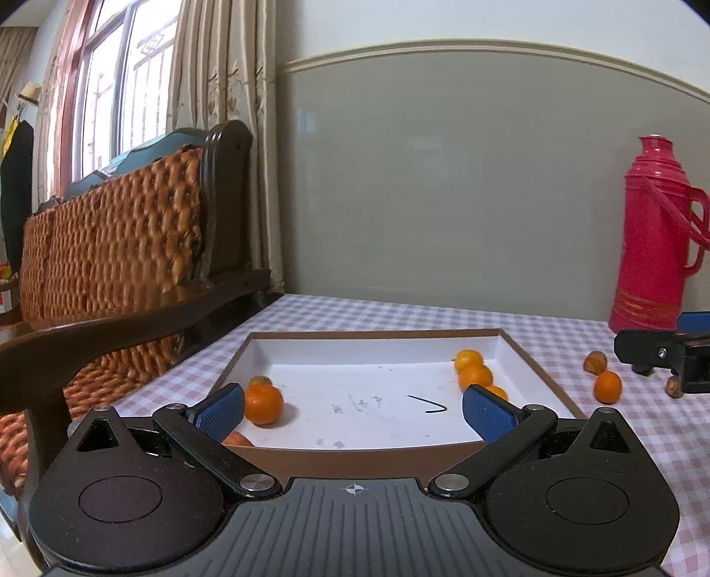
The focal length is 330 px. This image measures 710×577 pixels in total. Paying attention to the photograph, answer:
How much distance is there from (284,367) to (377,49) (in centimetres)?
64.8

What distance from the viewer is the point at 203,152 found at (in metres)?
0.563

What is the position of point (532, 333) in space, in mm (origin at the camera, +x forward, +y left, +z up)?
(491, -292, -45)

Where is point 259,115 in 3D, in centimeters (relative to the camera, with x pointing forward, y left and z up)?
(61.9, 21.0, 42.0)

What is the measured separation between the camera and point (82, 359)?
28.9 cm

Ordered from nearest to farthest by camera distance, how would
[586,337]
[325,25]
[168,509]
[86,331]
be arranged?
[168,509] < [86,331] < [586,337] < [325,25]

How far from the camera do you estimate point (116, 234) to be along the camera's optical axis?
67.1 centimetres

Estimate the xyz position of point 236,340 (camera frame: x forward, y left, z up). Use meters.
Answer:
(0.488, 0.183, -0.052)

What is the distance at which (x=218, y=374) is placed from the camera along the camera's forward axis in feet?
1.290

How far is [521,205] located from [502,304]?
0.660 ft

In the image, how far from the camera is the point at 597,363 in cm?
34.6

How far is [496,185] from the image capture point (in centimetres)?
56.1

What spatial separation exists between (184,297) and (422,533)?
1.727ft

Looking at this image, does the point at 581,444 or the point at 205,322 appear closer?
the point at 581,444

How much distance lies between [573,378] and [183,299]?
1.878 feet

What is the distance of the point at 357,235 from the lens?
27.07 inches

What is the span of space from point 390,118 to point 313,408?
0.560 metres

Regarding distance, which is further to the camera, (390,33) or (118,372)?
(118,372)

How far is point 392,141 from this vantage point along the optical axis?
1.978 ft

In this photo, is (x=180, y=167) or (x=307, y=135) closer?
(x=180, y=167)

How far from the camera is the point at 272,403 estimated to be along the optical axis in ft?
0.951

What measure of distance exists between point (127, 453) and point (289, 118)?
2.487ft

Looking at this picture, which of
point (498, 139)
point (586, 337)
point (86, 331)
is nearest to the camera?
point (86, 331)
